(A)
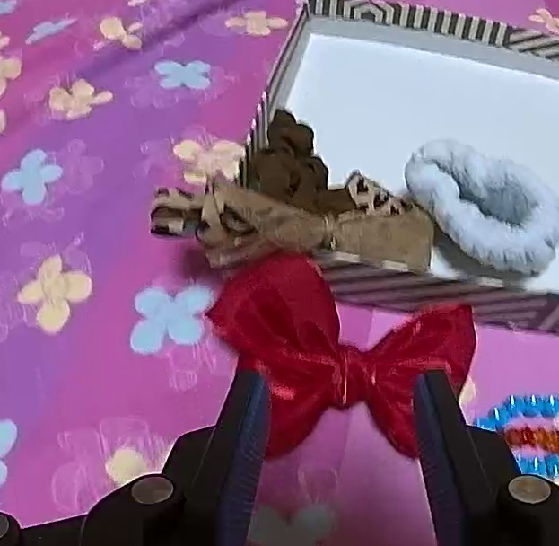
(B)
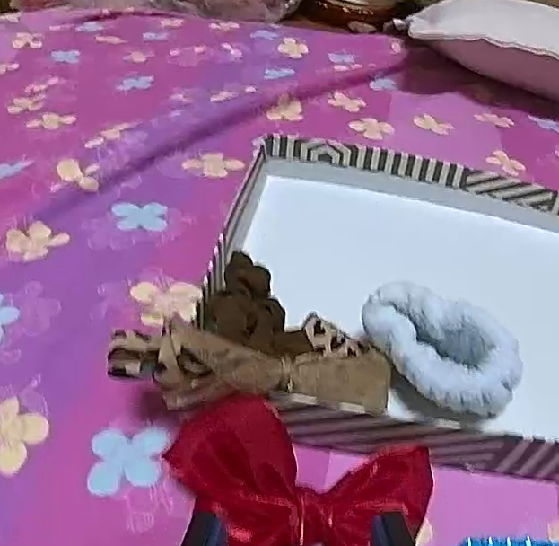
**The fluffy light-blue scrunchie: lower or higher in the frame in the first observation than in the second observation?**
Higher.

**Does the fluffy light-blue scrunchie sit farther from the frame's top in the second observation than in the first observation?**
Yes.

